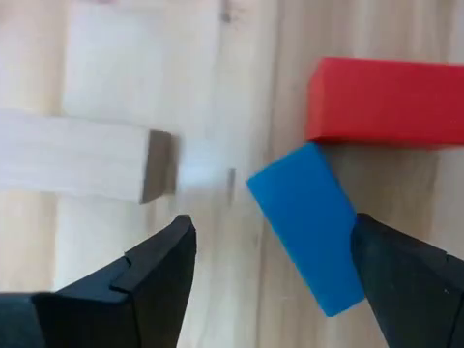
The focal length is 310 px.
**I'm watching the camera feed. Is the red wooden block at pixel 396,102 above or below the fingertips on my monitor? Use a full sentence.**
In the photo, the red wooden block at pixel 396,102 is above the fingertips.

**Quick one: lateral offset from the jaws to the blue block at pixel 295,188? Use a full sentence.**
The TCP must translate sideways to align with the blue block at pixel 295,188, by 0.8cm right.

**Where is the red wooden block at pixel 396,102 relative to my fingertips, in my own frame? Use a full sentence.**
The displacement from the fingertips to the red wooden block at pixel 396,102 in the end-effector frame is 4.5cm right, 4.2cm up and 1.8cm forward.

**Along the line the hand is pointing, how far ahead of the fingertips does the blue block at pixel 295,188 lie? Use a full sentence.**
Along the tool axis, the blue block at pixel 295,188 sits beyond the tool tip by 0.6cm.

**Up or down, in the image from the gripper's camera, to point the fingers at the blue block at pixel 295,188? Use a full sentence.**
In my own camera frame, to point at the blue block at pixel 295,188 I have to go up.

